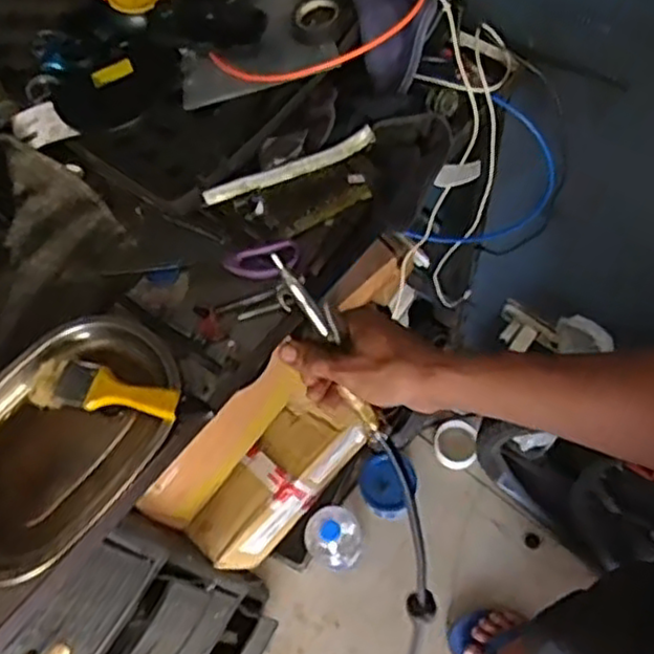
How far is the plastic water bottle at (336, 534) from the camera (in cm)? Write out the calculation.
Endpoints: (333, 505), (333, 570)
Physical span ~ 10.9 cm
Span in the image = 570 - 505 = 65 px
Focal length ~ 720 px
Distance from the camera = focal length * physical span / span in the image = 720 * 10.9 / 65 = 120.7 cm
